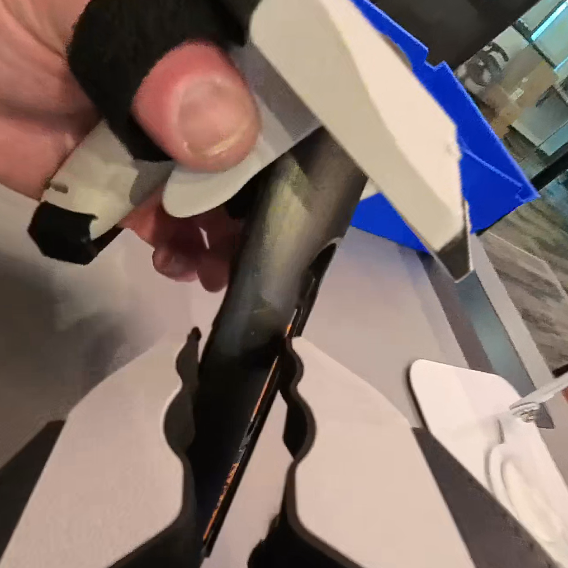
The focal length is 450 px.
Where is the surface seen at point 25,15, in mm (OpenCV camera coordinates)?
(-62, -61, 116)

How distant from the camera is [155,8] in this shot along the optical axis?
0.330ft

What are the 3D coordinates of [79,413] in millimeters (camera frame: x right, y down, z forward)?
(-43, 28, 88)

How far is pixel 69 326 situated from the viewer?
0.196 metres

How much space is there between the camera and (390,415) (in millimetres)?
96

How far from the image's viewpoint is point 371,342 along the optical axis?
343mm

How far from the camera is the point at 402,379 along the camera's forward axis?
0.339m

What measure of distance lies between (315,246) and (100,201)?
8.5cm

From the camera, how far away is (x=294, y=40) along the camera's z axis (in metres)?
0.093

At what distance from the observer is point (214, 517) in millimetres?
122

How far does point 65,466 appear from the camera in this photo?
0.241 ft

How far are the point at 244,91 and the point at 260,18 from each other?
0.045 ft

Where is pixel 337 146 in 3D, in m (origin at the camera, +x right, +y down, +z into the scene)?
(0.013, -0.032, 0.125)

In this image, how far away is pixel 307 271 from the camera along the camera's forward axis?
0.128m
